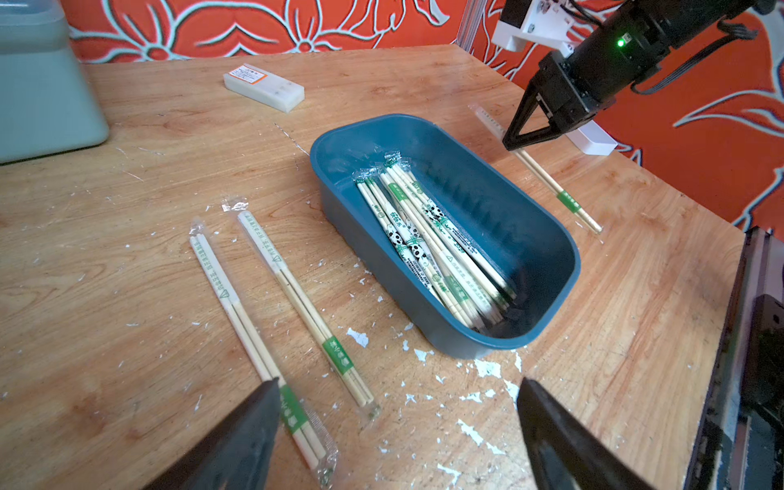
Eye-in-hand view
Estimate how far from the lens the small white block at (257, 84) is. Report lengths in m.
0.381
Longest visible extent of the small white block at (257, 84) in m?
0.102
